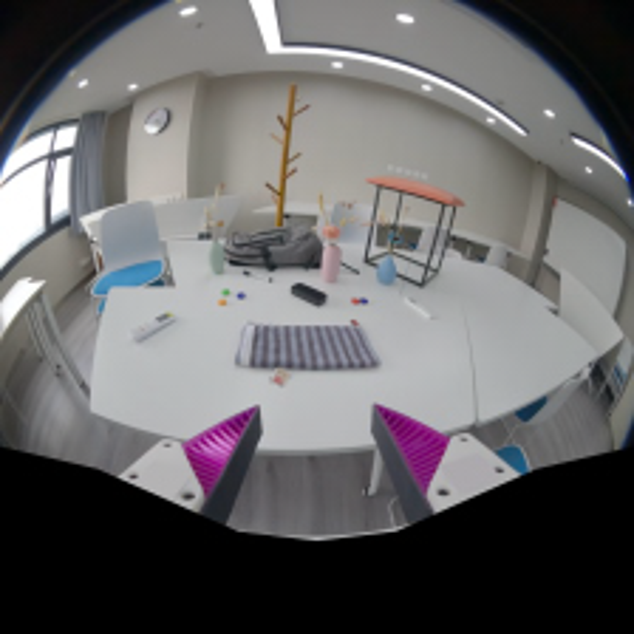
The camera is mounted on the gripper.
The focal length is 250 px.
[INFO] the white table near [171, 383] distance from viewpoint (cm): 49
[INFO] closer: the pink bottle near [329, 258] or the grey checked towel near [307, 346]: grey checked towel
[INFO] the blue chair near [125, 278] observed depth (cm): 100
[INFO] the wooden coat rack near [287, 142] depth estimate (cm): 126
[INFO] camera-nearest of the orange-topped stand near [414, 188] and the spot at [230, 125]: orange-topped stand near [414, 188]
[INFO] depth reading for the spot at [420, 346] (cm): 72
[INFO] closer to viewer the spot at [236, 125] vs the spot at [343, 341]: spot at [343, 341]
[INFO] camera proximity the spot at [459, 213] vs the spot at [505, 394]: spot at [505, 394]
